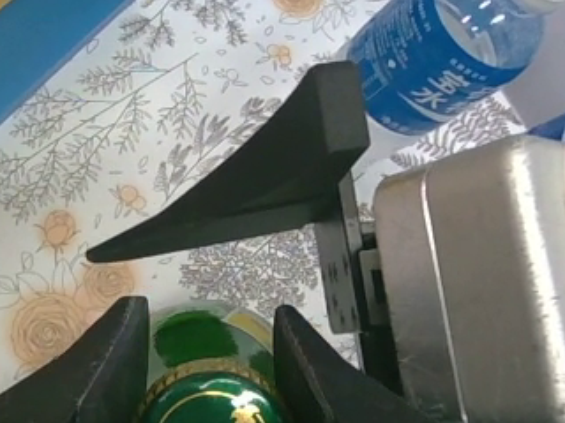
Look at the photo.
I need to know which is nearer the camera, the spot at (316, 150) or the spot at (472, 94). Answer: the spot at (316, 150)
Depth check: is the spot at (502, 117) in front of the spot at (341, 118) from the camera's point of view? Answer: no
How far is the spot at (341, 118) to the spot at (472, 94) in millimeters? Answer: around 181 mm
Depth of the spot at (16, 307) from the viewer in millimeters? Answer: around 342 mm
What's the distance from my viewpoint to the spot at (346, 118) in millimeters? Answer: around 153 mm
Distance between the spot at (346, 118) and the spot at (502, 117) please
(in millimeters) Answer: around 406 mm
